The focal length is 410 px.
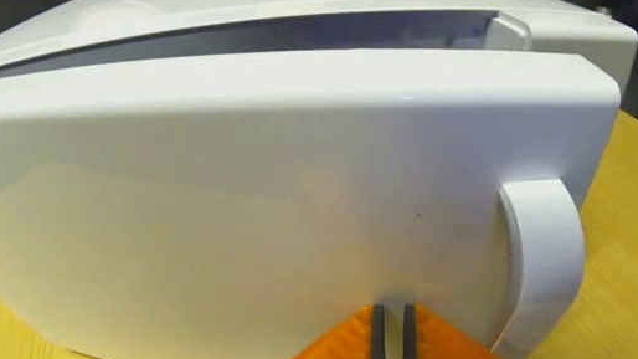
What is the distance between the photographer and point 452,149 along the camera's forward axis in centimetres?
10.3

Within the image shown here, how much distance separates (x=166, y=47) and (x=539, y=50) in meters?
0.157

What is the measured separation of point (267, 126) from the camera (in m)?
0.100

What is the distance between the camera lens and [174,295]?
154 millimetres

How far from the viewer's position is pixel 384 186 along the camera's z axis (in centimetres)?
11.2

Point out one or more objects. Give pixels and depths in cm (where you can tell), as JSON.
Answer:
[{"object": "microwave door", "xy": [245, 196], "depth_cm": 11.6}, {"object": "microwave oven", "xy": [294, 4]}]

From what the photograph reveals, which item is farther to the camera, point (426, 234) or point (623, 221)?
point (623, 221)

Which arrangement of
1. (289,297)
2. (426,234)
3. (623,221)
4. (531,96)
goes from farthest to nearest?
1. (623,221)
2. (289,297)
3. (426,234)
4. (531,96)

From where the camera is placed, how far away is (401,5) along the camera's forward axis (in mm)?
154

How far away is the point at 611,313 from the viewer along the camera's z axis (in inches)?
9.82

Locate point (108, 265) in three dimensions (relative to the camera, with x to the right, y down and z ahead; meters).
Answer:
(-0.088, 0.041, 0.144)

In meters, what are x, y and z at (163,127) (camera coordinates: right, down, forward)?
(-0.043, -0.015, 0.101)

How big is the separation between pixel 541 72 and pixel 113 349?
11.03 inches

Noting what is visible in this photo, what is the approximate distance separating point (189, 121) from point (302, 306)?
9.4cm

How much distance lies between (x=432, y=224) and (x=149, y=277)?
112mm

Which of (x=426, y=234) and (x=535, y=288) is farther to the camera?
(x=426, y=234)

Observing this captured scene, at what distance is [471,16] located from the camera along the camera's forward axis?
0.153 m

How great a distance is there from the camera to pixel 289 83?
0.319 feet
